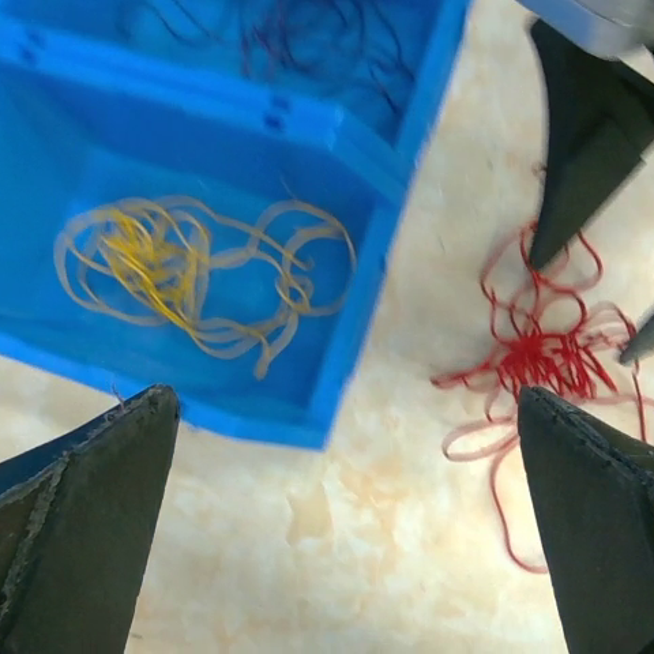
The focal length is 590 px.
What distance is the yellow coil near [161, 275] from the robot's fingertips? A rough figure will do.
Roughly 10 inches
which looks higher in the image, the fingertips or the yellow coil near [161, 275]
The yellow coil near [161, 275]
